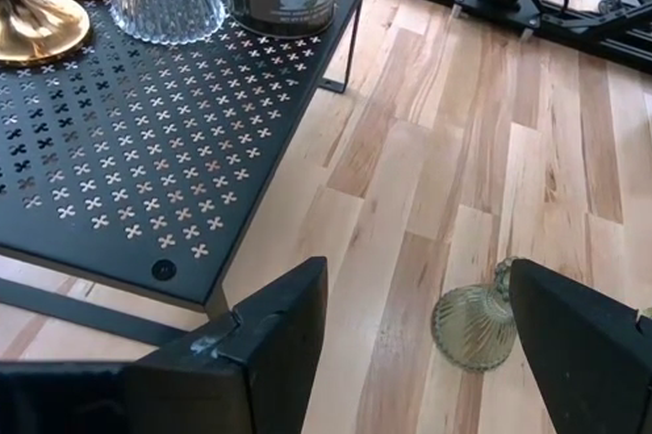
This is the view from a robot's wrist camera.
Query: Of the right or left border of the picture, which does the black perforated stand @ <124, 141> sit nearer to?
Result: Left.
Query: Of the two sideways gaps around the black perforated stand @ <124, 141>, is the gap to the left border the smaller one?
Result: Yes.
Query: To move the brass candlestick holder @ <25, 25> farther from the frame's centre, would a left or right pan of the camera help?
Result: Right.
